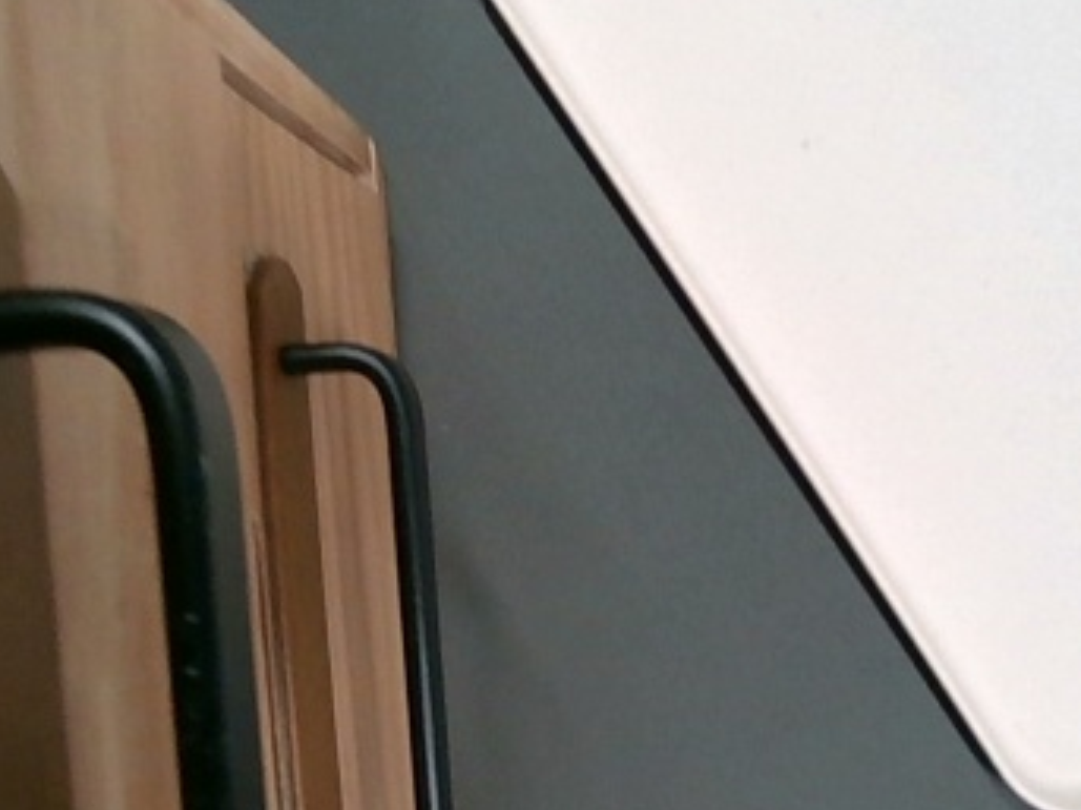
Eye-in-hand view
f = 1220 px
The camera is 41.6 cm above the work surface.
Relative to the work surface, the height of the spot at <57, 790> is 26.4 cm.
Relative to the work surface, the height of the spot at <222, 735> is 27.8 cm.
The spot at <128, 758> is 24.2 cm above the work surface.
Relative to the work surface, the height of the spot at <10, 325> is 27.6 cm.
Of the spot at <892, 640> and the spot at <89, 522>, the spot at <892, 640> is lower.
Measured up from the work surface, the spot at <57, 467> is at 25.5 cm.
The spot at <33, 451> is 26.1 cm above the work surface.
